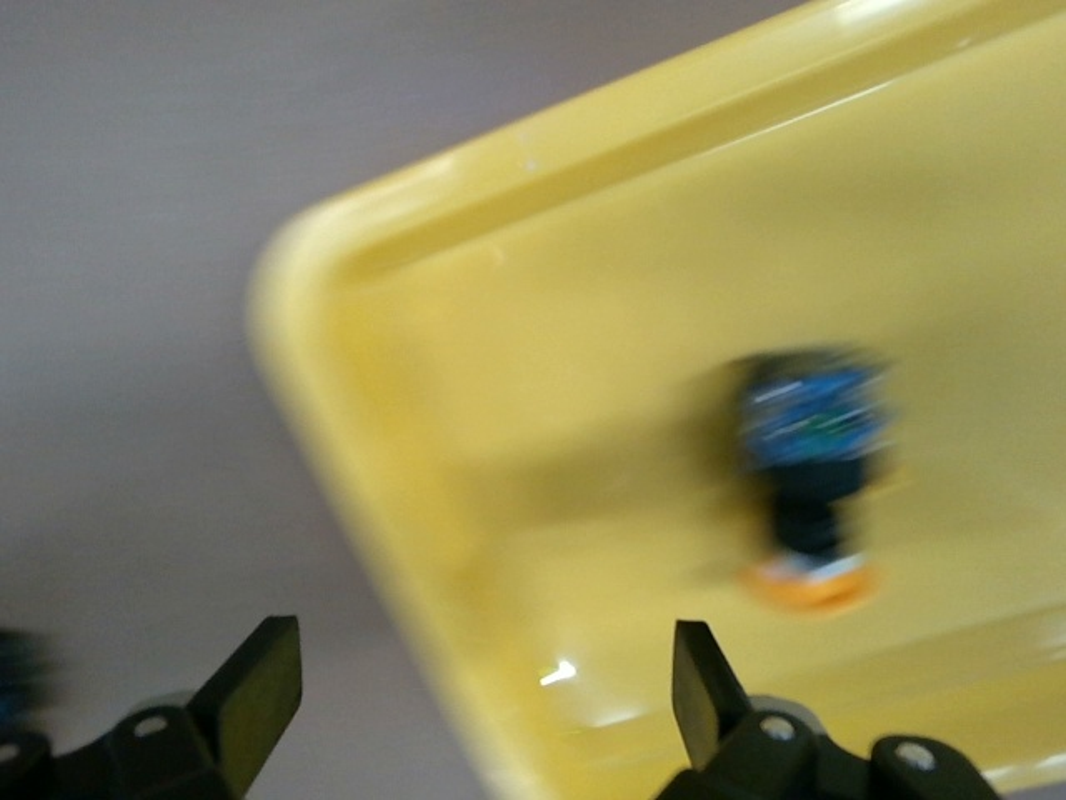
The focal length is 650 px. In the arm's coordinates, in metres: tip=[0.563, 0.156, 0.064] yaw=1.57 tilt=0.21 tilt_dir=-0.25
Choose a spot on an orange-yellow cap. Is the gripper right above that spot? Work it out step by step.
Orange-yellow cap: pixel (810, 587)
Going straight down, the gripper lands at: (514, 513)
Offset right in the image: about 0.095 m
Offset up in the image: about -0.011 m
Image right, in the arm's axes = (cos(yaw), sin(yaw)) = (cos(1.57), sin(1.57)) = (0.001, 1.000)
Image up, in the arm's axes = (-sin(yaw), cos(yaw)) = (-1.000, 0.001)
Move = offset right * image right + offset up * image up = 0.095 * (0.001, 1.000) + (-0.011) * (-1.000, 0.001) = (0.011, 0.095) m
Goal = tip + move = (0.563, 0.156) + (0.011, 0.095) = (0.574, 0.251) m
Length of the move = sqrt(0.011^2 + 0.095^2) = 0.096 m
Lined up (within 0.02 m)? 0.096 >= 0.02, so no
